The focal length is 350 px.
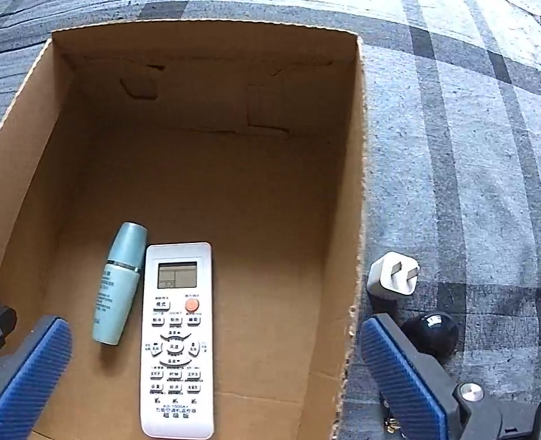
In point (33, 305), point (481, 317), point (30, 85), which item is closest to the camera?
point (30, 85)

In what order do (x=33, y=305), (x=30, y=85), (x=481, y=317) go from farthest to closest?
1. (x=481, y=317)
2. (x=33, y=305)
3. (x=30, y=85)

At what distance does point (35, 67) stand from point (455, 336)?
344 mm

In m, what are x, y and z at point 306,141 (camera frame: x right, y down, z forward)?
(0.031, -0.065, 0.289)

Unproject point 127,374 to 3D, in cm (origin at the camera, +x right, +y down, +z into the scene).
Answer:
(-10.0, 11.3, 22.1)

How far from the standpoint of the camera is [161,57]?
0.718 ft

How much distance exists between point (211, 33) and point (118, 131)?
0.466ft

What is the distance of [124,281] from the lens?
22.4cm

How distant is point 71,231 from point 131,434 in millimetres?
169

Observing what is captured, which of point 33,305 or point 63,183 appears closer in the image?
point 33,305

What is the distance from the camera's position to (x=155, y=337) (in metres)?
0.215

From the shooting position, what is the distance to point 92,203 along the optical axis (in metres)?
0.266

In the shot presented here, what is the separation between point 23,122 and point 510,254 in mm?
398

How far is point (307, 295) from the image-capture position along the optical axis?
24.7 centimetres

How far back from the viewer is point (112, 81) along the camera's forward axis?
0.242 metres

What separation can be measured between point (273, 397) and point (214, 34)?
0.242 metres

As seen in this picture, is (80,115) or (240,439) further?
(80,115)

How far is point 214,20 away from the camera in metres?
0.189

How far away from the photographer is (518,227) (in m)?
0.272

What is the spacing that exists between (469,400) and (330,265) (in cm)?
15.9

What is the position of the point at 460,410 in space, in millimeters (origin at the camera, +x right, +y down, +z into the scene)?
(48, 46, 68)

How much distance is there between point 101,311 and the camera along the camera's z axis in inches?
8.50
